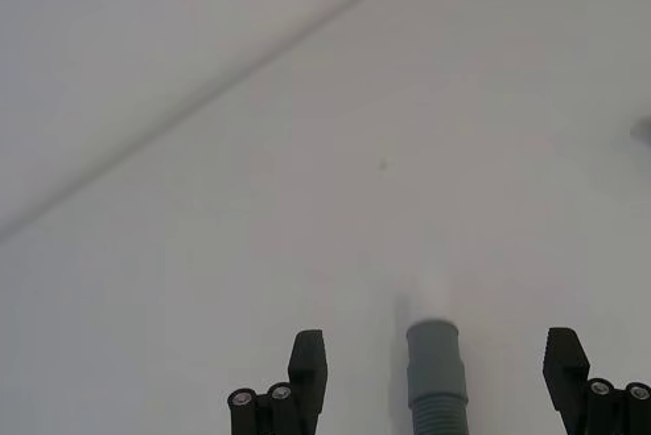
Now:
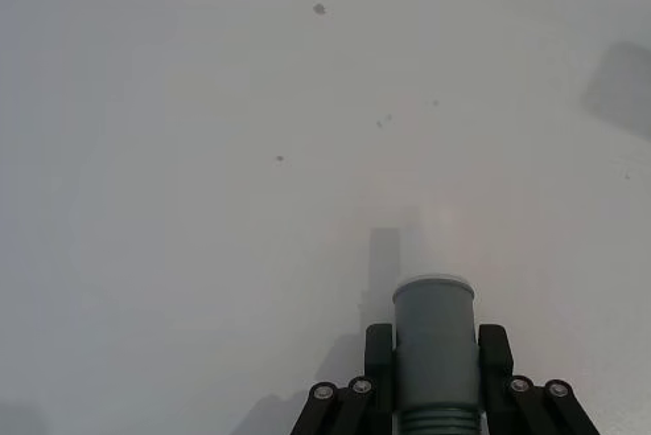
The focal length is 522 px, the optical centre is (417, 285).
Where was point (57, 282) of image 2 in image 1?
[244, 381]
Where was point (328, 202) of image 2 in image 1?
[396, 310]
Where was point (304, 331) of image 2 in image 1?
[388, 391]
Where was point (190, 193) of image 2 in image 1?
[313, 318]
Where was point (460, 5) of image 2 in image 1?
[469, 168]
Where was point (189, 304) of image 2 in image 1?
hidden
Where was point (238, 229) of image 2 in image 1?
[343, 335]
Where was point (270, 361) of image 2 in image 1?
[369, 412]
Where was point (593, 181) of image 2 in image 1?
[575, 264]
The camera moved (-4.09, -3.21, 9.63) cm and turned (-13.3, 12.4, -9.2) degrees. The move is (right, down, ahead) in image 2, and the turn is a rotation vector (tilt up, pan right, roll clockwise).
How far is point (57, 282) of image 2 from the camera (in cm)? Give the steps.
Match in image 1: (244, 381)
Lens distortion: small
Corrected for the turn = (244, 381) rotated by (13.3, -12.4, 9.2) degrees = (104, 221)
Parallax in y = 221 - 282 = -61 px
Pixels from centre = 221 - 285 = -64 px
Depth = (focal length × move down - pixels from centre × move ahead) / parallax = (522 × (-3.21) - (-64) × 9.63) / (-61) = (-1675.62 - (-616.32)) / (-61) = -1059.3 / (-61) = 17.4 cm
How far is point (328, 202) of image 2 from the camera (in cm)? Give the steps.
Match in image 1: (396, 310)
Lens distortion: small
Corrected for the turn = (396, 310) rotated by (13.3, -12.4, 9.2) degrees = (285, 173)
Parallax in x = 285 - 328 = -43 px
Pixels from centre = 285 - 417 = -132 px
Depth = (focal length × move right - pixels from centre × move ahead) / parallax = (522 × (-4.09) - (-132) × 9.63) / (-43) = (-2134.98 - (-1271.16)) / (-43) = -863.82 / (-43) = 20.1 cm
